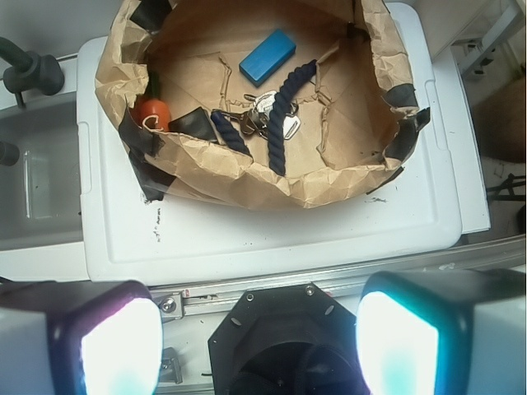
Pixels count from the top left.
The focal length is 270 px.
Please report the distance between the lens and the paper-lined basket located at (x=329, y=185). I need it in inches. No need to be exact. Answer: Roughly 8 inches.
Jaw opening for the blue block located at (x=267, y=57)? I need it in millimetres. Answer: Roughly 34 millimetres.
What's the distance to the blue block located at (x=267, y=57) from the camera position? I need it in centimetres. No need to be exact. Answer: Roughly 29 centimetres.
